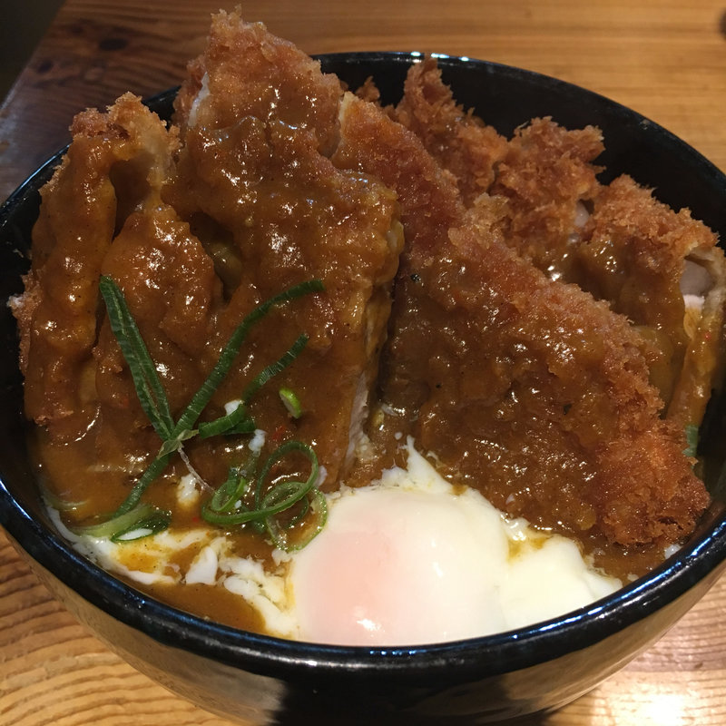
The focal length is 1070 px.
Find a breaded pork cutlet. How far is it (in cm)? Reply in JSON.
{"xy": [516, 371], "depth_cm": 21.7}
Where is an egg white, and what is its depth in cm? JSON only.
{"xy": [380, 568], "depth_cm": 22.1}
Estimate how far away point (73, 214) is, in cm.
21.1
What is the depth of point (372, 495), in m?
0.23
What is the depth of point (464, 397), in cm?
22.1
